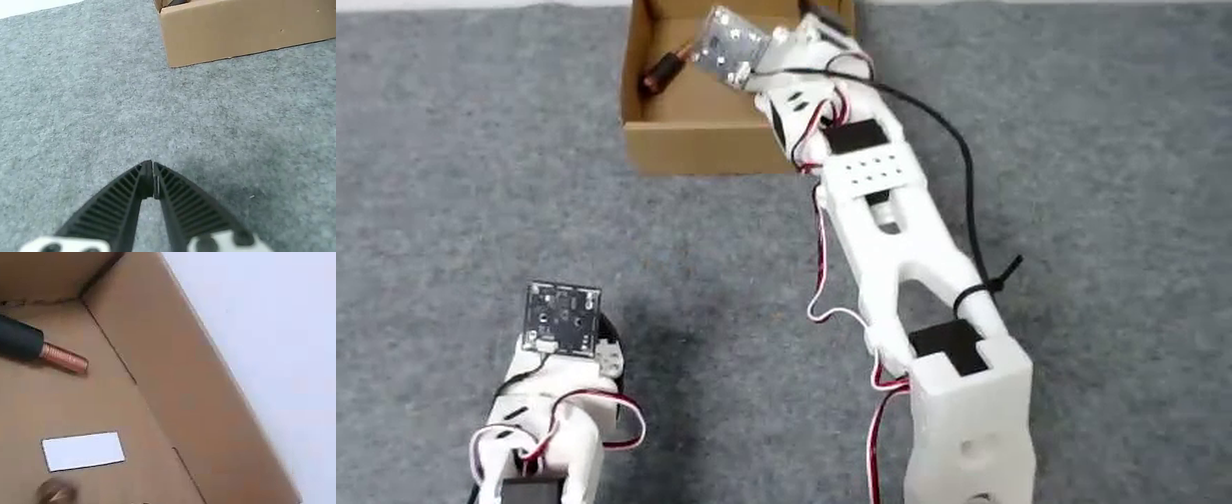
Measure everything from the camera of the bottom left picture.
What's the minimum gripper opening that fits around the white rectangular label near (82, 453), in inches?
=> 0.7 inches
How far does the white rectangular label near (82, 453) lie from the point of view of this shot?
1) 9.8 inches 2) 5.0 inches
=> 1)
